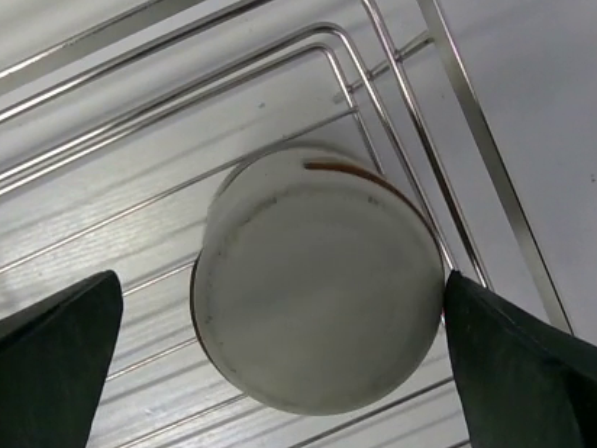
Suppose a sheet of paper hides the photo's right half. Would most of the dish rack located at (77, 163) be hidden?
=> no
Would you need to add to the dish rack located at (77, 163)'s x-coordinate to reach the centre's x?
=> yes
